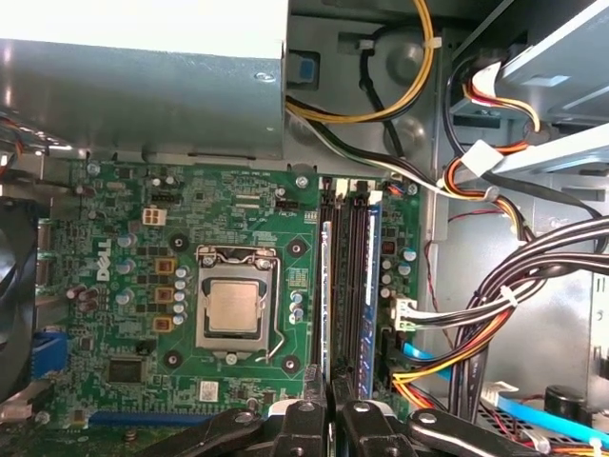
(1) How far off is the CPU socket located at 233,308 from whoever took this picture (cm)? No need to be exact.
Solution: 24 cm.
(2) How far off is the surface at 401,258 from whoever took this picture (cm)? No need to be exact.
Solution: 25 cm.
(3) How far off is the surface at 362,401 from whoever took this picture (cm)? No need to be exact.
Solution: 11 cm.
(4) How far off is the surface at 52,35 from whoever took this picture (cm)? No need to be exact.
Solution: 10 cm.
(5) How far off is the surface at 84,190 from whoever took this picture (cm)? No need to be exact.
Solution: 23 cm.
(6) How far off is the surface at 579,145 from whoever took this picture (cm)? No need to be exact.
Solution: 13 cm.
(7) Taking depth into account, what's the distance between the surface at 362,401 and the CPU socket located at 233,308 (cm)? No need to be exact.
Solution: 14 cm.
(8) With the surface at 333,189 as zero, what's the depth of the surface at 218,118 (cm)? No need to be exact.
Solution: -8 cm.
